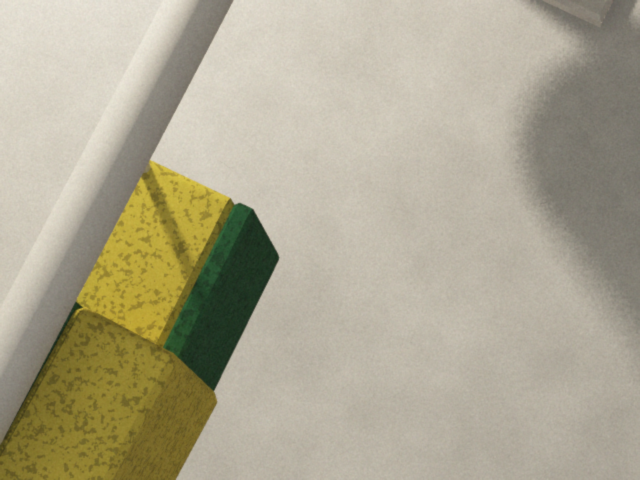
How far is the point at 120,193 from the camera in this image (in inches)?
21.83

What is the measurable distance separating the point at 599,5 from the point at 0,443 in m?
0.398

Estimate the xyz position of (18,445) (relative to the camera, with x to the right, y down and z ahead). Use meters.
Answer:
(-0.079, 0.054, 0.561)

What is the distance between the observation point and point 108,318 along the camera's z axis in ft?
1.936

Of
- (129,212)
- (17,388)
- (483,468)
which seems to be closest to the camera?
(17,388)

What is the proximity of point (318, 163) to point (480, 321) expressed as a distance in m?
0.092

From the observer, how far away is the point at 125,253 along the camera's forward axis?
593 mm

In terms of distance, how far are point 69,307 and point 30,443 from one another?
0.038 metres

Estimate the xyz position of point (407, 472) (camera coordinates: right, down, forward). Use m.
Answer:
(0.035, 0.092, 0.851)

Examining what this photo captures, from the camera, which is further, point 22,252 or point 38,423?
point 22,252

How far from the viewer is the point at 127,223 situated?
594 millimetres

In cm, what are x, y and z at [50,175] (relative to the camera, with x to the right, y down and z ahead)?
(-11.0, -2.6, 88.0)

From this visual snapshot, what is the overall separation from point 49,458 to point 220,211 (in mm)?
84

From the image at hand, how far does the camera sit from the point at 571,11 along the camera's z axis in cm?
87.2

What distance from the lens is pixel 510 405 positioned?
853 mm

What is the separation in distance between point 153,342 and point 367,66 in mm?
314

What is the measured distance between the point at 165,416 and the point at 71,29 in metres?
0.334

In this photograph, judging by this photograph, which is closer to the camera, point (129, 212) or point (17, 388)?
point (17, 388)

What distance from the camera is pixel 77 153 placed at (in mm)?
880

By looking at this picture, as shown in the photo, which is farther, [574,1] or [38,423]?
[574,1]

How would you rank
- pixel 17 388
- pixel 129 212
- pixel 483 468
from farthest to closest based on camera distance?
pixel 483 468 → pixel 129 212 → pixel 17 388

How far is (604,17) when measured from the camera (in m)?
0.871

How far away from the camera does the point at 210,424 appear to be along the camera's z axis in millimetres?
859
